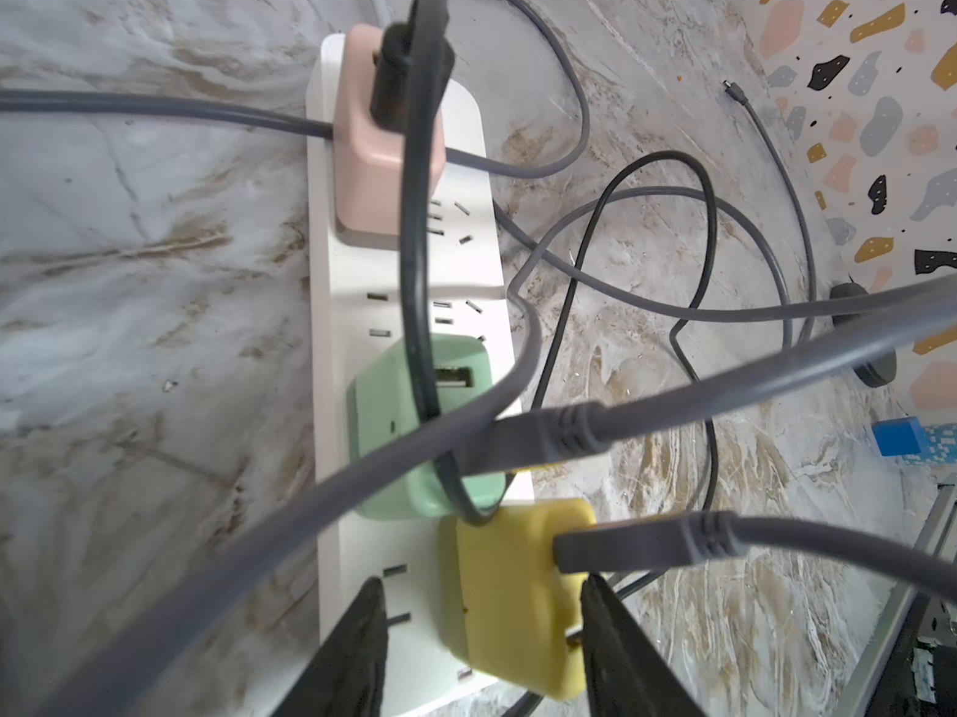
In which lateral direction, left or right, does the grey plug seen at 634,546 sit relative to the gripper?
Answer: right
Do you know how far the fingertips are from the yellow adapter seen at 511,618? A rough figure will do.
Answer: roughly 0.01 meters
